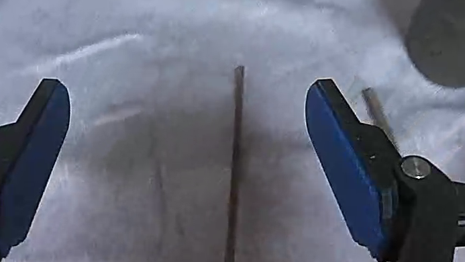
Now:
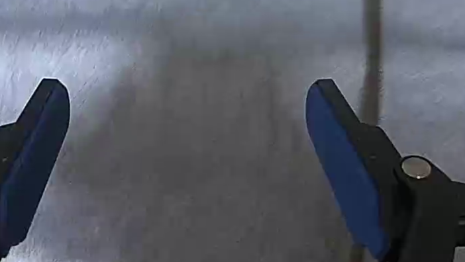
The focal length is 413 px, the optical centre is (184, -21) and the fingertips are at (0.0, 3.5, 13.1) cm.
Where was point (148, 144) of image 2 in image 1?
[78, 235]
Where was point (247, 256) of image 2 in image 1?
out of view
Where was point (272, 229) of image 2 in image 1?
out of view
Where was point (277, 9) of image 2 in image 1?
[164, 131]
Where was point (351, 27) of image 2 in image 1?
[220, 141]
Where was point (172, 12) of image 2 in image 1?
[88, 138]
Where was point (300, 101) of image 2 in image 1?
[181, 199]
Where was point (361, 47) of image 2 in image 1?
[227, 156]
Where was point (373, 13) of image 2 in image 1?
[236, 131]
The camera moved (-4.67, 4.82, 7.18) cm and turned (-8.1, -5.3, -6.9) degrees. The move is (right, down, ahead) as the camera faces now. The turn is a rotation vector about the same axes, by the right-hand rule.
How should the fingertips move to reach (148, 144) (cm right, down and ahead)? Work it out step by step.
In image 1: (78, 235)
Lens distortion: too large to triangulate
Estimated depth ≈ 17.7 cm
Right of the camera ≈ -1.6 cm
Down from the camera ≈ 7.5 cm
Offset = (right, down, depth) - fingertips = (-1.6, 7.5, 17.7) - (0.0, 3.5, 13.1) = (-1.6, 4.0, 4.6) cm
Between the fingers? no
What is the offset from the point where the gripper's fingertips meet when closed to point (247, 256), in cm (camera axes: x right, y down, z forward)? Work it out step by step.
In image 1: out of view, so can't triangulate
Estimated depth ≈ 13.9 cm
Right of the camera ≈ 2.6 cm
Down from the camera ≈ 11.3 cm
Offset = (right, down, depth) - fingertips = (2.6, 11.3, 13.9) - (0.0, 3.5, 13.1) = (2.6, 7.8, 0.8) cm
Between the fingers? no
